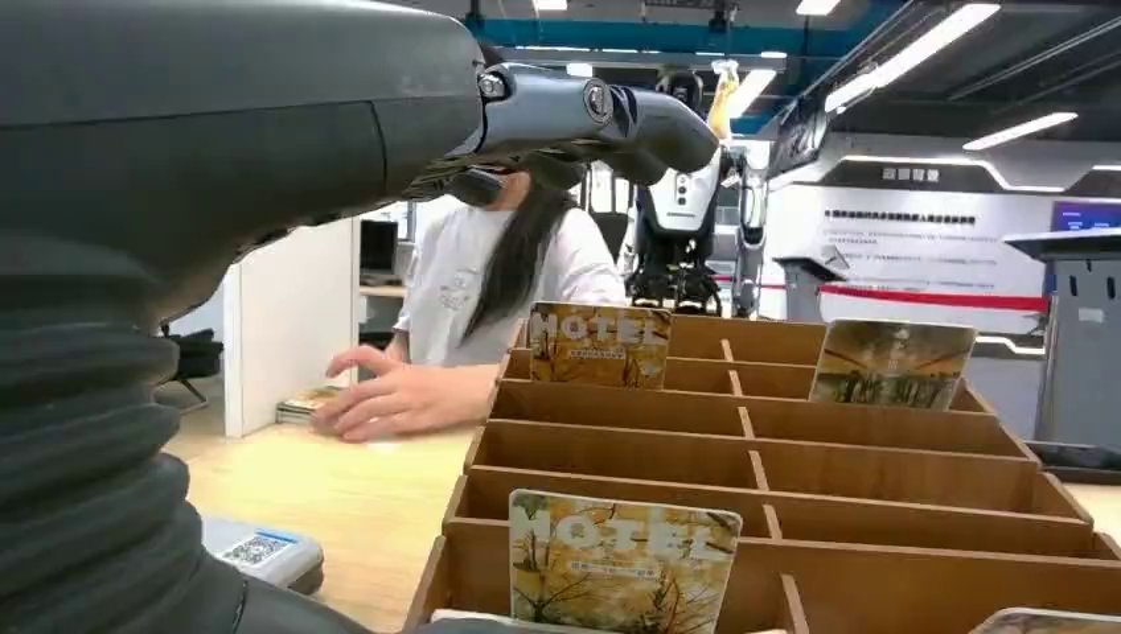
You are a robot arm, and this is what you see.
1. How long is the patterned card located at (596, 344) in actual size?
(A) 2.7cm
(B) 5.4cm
B
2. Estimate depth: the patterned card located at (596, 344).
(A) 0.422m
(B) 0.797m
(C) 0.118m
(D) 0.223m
D
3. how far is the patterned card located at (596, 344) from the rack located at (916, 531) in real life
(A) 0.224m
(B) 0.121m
B
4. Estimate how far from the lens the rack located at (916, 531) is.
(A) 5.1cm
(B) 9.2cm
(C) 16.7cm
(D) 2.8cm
C
